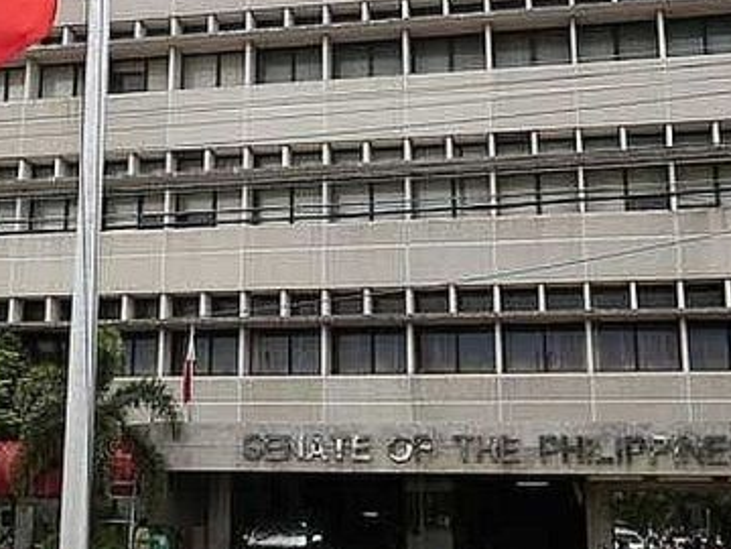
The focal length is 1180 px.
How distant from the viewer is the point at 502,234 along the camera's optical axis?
119ft

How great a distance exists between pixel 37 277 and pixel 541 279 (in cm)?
1642

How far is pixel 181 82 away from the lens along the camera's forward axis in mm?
41084

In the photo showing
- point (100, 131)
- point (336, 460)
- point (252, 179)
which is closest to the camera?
point (100, 131)

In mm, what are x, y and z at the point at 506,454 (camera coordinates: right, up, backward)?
(3747, -4759, -31670)

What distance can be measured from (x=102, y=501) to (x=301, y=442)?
559 centimetres

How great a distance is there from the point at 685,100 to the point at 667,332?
722 cm

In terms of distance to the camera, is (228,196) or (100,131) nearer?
(100,131)

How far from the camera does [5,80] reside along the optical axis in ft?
138

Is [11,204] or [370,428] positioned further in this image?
[11,204]

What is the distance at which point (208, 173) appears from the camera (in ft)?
127

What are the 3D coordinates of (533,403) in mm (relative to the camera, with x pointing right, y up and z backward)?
(4918, -3771, -34947)

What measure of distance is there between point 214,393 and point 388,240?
7.21 meters

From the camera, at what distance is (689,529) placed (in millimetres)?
34113

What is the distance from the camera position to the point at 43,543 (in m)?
33.0

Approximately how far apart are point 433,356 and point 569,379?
4.25 meters

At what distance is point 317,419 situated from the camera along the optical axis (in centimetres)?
3603

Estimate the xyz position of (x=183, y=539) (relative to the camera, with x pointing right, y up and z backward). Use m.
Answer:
(-5.55, -8.06, -36.40)

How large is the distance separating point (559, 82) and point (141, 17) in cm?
1476

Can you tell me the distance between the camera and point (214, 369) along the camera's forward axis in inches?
1490

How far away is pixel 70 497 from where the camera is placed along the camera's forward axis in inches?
322

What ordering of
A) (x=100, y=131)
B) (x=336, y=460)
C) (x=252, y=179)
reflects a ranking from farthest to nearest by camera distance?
(x=252, y=179), (x=336, y=460), (x=100, y=131)
